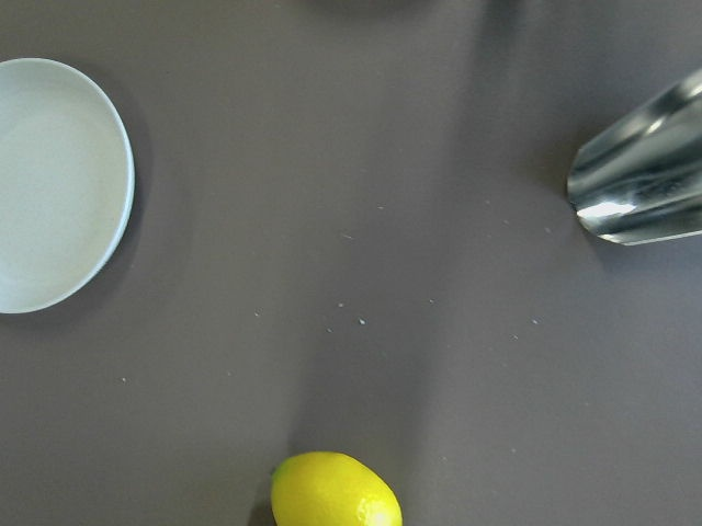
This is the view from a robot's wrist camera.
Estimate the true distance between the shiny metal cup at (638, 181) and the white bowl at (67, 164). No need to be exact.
About 43 cm, straight-line.

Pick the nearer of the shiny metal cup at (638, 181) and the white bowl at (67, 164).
The shiny metal cup, it seems.

